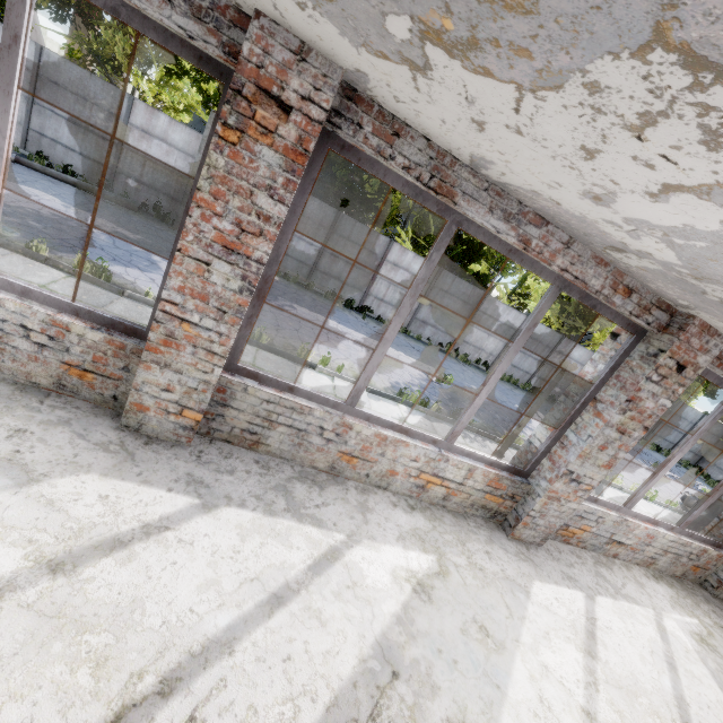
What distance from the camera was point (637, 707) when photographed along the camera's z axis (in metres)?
3.19

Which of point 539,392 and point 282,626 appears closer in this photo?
point 282,626

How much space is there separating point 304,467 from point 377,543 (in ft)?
3.49

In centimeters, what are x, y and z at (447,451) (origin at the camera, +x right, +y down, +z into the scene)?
(100, 104, 420)

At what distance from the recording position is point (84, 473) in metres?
2.62

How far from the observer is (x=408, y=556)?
345 cm

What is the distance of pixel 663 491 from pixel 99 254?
22.7 metres

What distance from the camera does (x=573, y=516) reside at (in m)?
4.89

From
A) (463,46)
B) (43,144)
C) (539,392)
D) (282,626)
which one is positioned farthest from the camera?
(539,392)

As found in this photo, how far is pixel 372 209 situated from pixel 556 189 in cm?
1844

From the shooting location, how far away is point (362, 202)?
67.2ft

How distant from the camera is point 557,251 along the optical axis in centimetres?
328

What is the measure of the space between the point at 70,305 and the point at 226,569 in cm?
243

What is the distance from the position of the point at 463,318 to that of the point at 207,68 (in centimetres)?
1842

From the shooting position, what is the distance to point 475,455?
170 inches

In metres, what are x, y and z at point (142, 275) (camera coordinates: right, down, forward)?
(-5.61, -2.22, 9.27)

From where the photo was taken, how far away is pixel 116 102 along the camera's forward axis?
13734mm

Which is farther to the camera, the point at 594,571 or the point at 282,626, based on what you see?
the point at 594,571

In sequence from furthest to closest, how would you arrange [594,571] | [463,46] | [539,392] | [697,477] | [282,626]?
[697,477] → [539,392] → [594,571] → [282,626] → [463,46]

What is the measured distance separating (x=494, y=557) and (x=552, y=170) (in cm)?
388

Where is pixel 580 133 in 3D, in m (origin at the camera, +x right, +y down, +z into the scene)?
(0.97, -1.01, 1.61)

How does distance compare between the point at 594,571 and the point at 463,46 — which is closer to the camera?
the point at 463,46

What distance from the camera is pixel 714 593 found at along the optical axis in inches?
235
